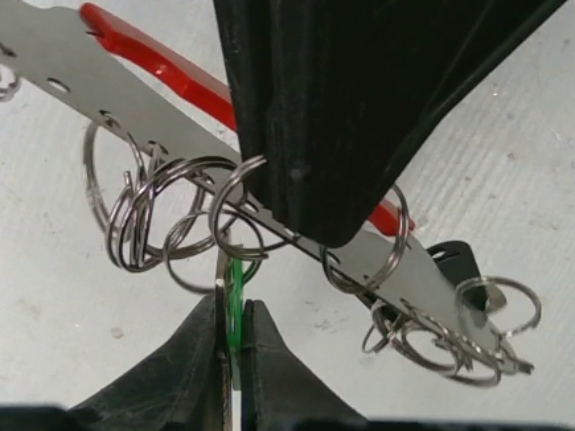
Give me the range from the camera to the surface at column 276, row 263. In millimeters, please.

Roughly 282mm.

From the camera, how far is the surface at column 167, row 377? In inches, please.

It's about 3.5in away.

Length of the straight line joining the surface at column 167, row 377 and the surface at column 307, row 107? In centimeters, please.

Straight line: 4.6cm.

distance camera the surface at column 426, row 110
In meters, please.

Maybe 0.092m.

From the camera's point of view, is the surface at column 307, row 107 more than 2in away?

Yes.

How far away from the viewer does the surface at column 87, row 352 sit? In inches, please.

That's 11.9in.

